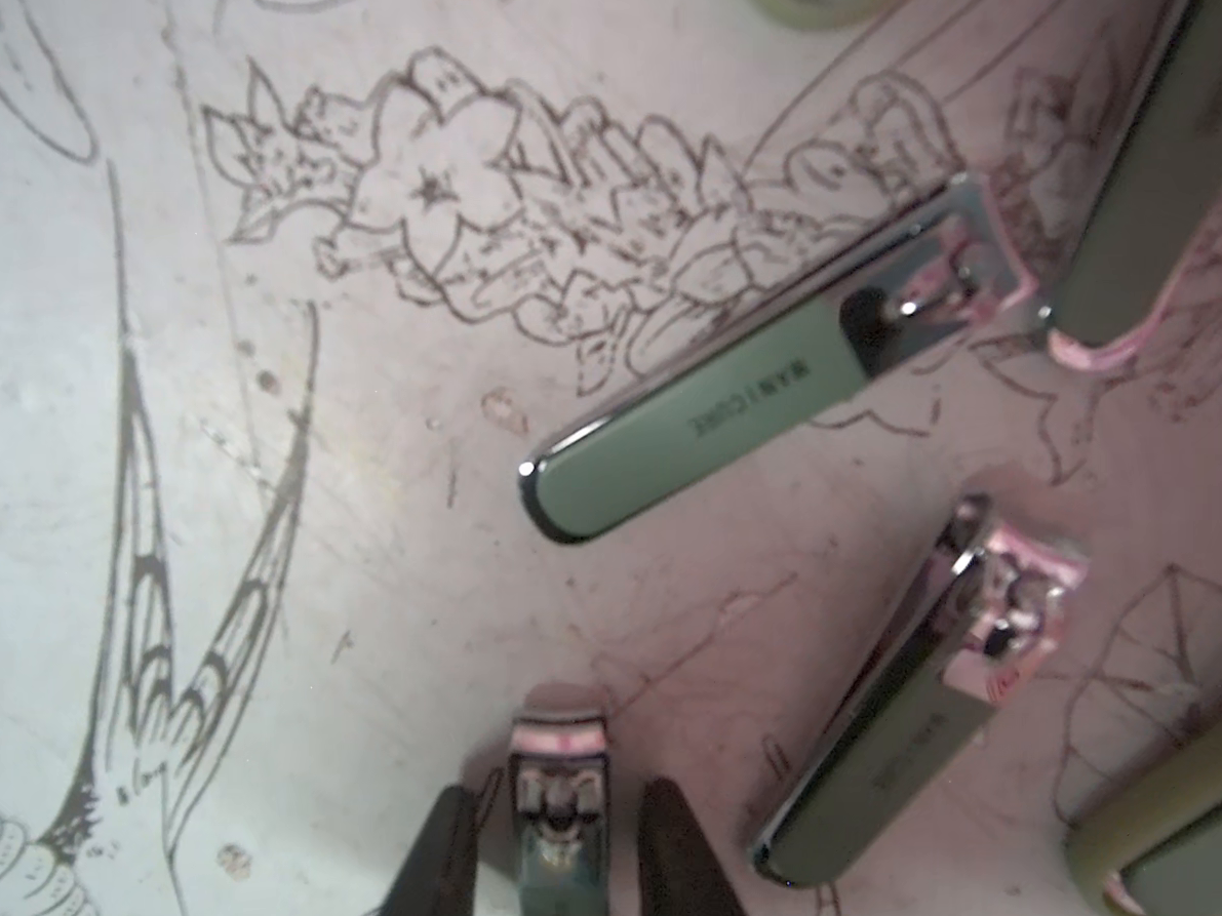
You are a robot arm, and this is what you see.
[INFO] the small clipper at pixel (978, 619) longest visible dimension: 52 mm
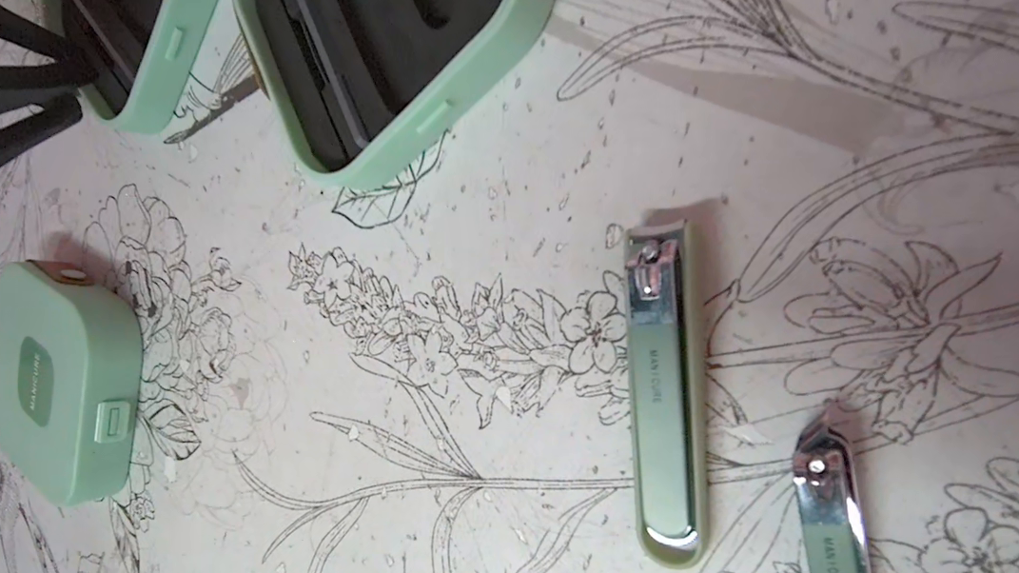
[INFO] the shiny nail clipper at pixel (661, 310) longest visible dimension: 86 mm
